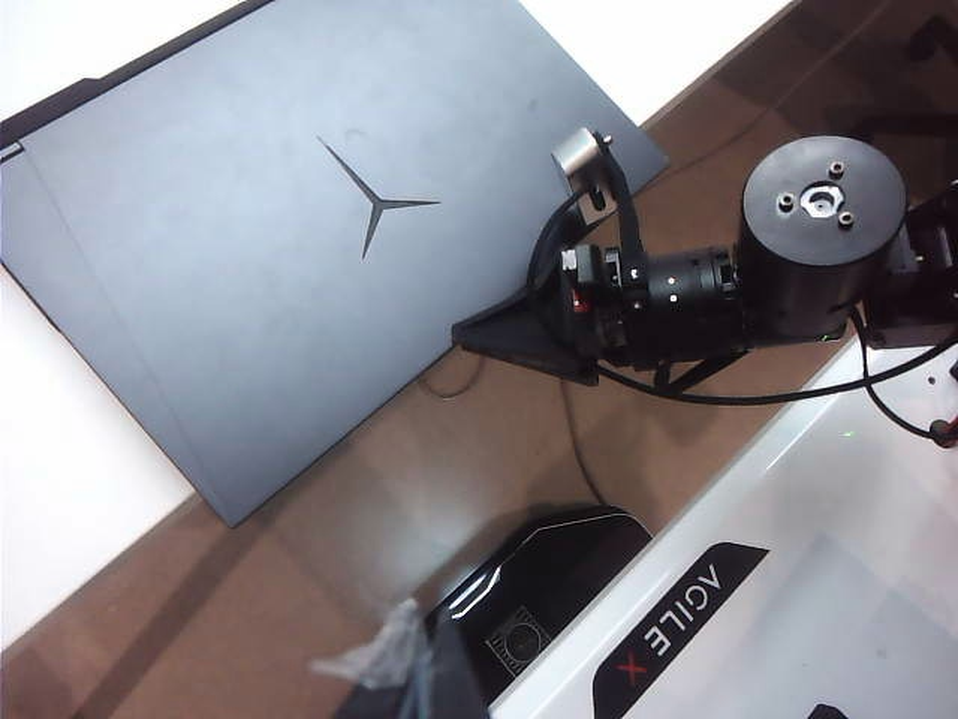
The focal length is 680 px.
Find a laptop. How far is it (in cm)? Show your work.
Position in the image: (258, 217)
Edges: (185, 35), (448, 346)
Apparent size = sqrt((448 - 185)^2 + (346 - 35)^2) = 407 px
Real size: about 25.8 cm
Distance from the camera = focal length * real size / apparent size = 680 * 25.8 / 407 = 43.1 cm
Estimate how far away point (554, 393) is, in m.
1.244
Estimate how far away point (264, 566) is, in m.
1.068
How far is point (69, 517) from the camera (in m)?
0.354
